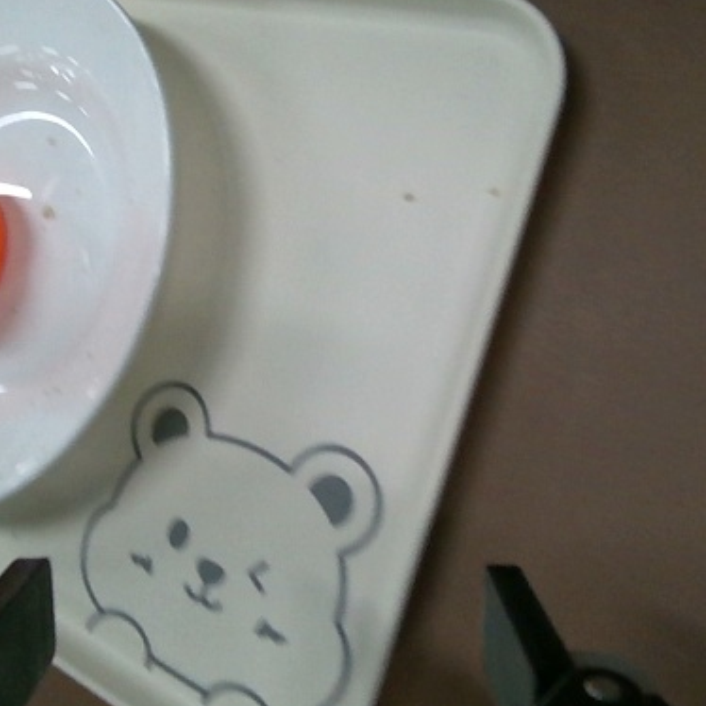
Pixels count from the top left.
| gripper advance to level with the tray at column 231, row 527 (millimetres) | 86 |
| the white plate at column 8, row 70 approach depth from the gripper tips (millimetres) | 169 |
| in-plane offset from the gripper's centerline to the white plate at column 8, row 70 (millimetres; use signs: + is right and down) | [-123, -147] |
| the tray at column 231, row 527 lateral side vs the fingertips | left |
